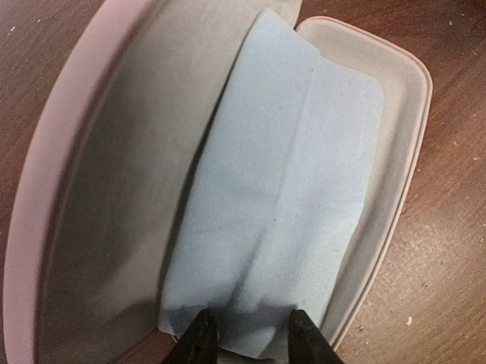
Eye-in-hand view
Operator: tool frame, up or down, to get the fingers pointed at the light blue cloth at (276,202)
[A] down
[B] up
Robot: B
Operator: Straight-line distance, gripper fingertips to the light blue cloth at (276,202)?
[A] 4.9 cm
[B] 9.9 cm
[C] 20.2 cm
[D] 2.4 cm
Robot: A
